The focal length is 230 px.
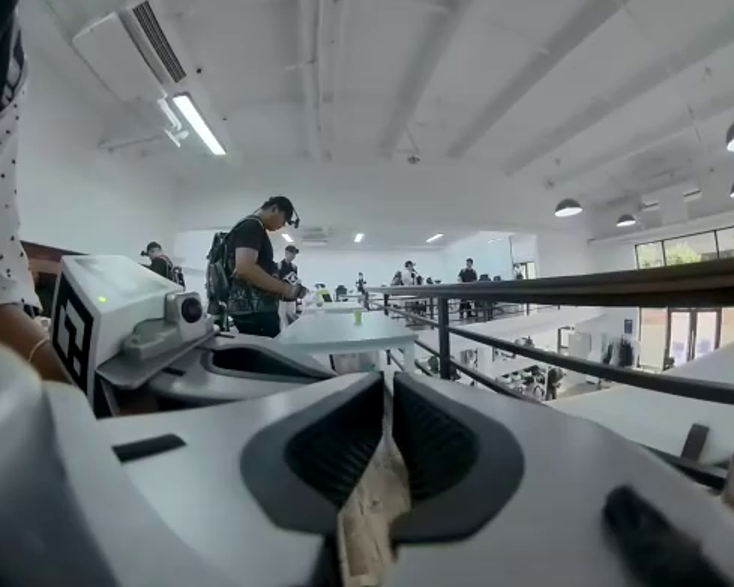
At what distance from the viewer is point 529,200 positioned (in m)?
4.568

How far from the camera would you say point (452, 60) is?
183.7cm

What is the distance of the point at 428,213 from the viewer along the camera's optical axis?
14.616 feet

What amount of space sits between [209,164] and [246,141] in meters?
1.072

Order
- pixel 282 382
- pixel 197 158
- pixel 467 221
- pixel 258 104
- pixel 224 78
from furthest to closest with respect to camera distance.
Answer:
pixel 467 221, pixel 197 158, pixel 258 104, pixel 224 78, pixel 282 382

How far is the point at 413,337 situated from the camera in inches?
51.00

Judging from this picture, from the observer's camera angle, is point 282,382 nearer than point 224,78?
Yes

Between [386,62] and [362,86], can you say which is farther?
[362,86]

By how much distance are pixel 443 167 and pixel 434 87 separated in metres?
2.064

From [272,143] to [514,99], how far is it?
13.378ft

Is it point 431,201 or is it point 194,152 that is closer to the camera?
point 194,152

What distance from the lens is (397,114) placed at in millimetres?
2929

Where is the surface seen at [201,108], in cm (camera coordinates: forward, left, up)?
(208.4, 228.8, 233.9)

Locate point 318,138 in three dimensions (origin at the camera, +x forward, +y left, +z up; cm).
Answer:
(319.4, 84.7, 251.3)

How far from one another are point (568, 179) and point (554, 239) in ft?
5.143

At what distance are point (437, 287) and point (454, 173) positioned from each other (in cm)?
423.2

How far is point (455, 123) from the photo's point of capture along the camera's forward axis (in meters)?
3.112

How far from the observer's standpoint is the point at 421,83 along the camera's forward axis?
2182 millimetres

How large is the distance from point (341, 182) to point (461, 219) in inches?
107.03

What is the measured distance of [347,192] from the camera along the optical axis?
13.639ft

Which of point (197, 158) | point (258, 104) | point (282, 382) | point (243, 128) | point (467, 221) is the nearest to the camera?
point (282, 382)

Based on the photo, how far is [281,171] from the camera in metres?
3.871

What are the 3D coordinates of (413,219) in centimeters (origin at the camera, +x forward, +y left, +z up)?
(444.6, -95.9, 152.1)
